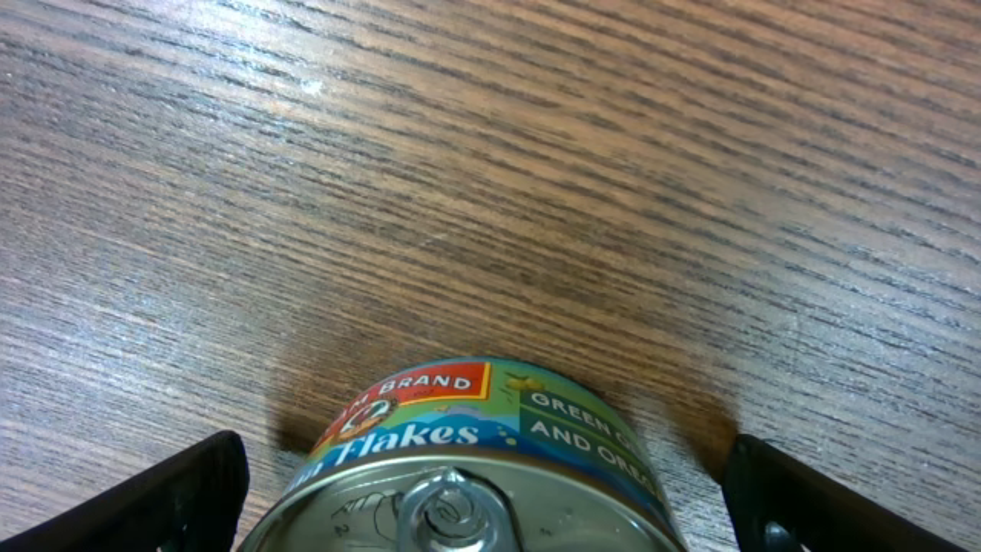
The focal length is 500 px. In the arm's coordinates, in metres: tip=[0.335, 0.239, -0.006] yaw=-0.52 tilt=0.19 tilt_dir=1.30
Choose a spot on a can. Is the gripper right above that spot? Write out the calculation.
Can: at (475, 459)
Where the gripper would land: (484, 456)
Offset right in the image ≈ 0.000 m
Offset up in the image ≈ 0.016 m
Image right, in the arm's axes = (cos(yaw), sin(yaw)) = (cos(-0.52), sin(-0.52)) = (0.868, -0.497)
Image up, in the arm's axes = (-sin(yaw), cos(yaw)) = (0.497, 0.868)
Move = offset right * image right + offset up * image up = 0.000 * (0.868, -0.497) + 0.016 * (0.497, 0.868) = (0.008, 0.014) m
Target = tip + move = (0.335, 0.239) + (0.008, 0.014) = (0.343, 0.253) m
Length of the move = sqrt(0.008^2 + 0.014^2) = 0.016 m
Lined up (within 0.02 m)? 0.016 < 0.02, so yes
